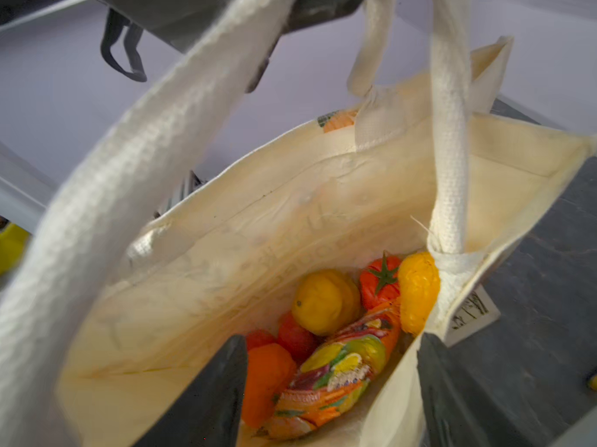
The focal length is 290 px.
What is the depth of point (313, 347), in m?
0.327
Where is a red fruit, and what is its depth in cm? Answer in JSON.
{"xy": [299, 341], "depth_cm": 32.6}
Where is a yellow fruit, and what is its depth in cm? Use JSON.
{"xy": [328, 299], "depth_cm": 32.7}
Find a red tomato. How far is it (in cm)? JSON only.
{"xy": [380, 282], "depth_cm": 35.3}
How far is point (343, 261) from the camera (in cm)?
35.1
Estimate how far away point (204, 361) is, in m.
0.314
